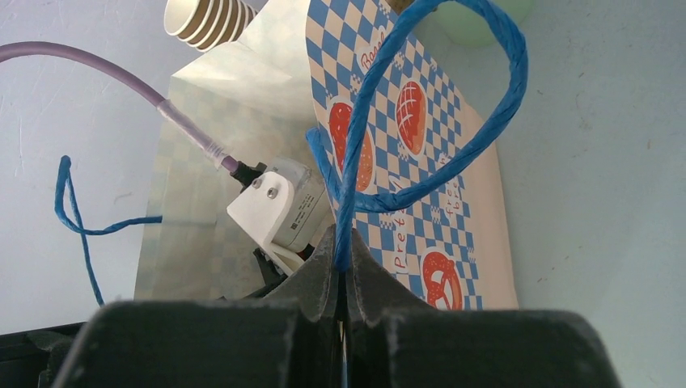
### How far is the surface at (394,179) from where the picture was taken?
It's 7.3 inches away.

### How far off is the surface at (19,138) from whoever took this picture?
The camera is 21.4 inches from the surface at (19,138).

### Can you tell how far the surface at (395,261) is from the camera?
Depth: 6.7 inches.

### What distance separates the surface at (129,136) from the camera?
25.7 inches or so.

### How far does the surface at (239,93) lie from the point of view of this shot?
The surface at (239,93) sits about 10.0 inches away.

